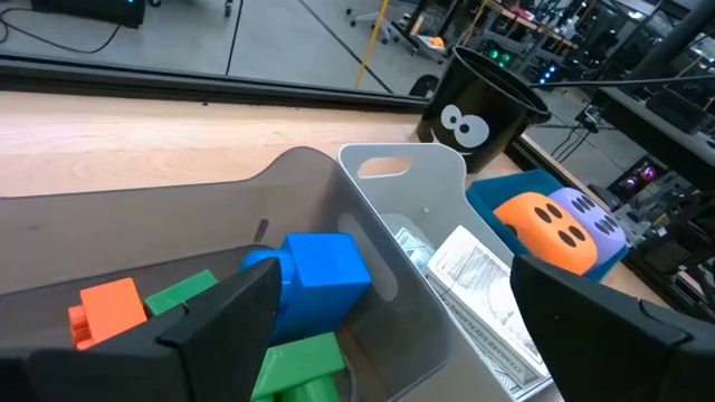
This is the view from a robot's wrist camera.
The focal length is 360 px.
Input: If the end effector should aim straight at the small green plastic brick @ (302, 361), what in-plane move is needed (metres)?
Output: 0.038m to the left, 0.071m down
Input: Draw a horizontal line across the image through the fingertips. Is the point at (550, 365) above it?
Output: no
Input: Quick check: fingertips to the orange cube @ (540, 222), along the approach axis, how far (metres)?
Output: 0.169m
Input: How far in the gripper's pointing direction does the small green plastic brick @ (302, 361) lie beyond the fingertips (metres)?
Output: 0.037m
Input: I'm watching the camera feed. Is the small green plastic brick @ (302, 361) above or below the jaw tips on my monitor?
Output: below
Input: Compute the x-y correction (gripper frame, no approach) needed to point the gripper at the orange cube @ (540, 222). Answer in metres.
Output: 0.132m to the right, 0.055m down
